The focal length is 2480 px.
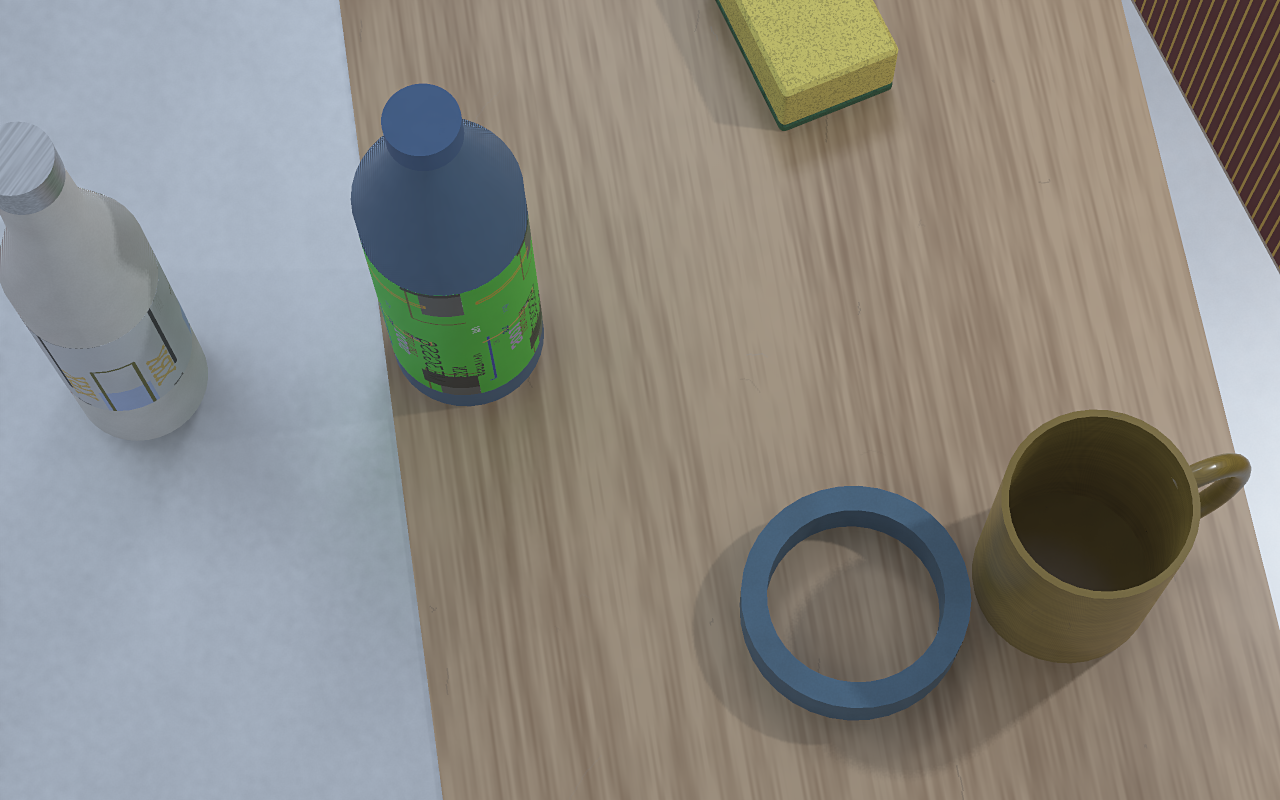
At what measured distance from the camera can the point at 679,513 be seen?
3.601 feet

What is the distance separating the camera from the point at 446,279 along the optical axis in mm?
978

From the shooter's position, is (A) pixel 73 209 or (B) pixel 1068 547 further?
(B) pixel 1068 547

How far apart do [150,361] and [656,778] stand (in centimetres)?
27.8

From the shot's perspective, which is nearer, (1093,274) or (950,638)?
(950,638)

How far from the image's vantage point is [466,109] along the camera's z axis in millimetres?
1167

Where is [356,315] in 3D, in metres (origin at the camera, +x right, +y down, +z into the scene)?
(-0.130, -0.039, 1.134)

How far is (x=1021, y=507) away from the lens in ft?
3.58

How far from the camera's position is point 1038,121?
3.806ft

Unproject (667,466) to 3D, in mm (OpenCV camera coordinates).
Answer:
(12, 30, 1105)

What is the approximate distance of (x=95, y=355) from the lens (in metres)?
1.01

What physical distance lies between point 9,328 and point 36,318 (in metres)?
0.16

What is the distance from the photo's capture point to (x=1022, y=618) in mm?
1034

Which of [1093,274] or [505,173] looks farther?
[1093,274]

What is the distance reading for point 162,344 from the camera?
104.4 cm

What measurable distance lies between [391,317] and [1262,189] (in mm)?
1030

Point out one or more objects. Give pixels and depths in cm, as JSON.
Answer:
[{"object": "bottle", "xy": [94, 295], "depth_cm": 97.6}, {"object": "mug", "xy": [1091, 532], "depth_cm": 108.7}]

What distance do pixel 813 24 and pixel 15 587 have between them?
0.44 m
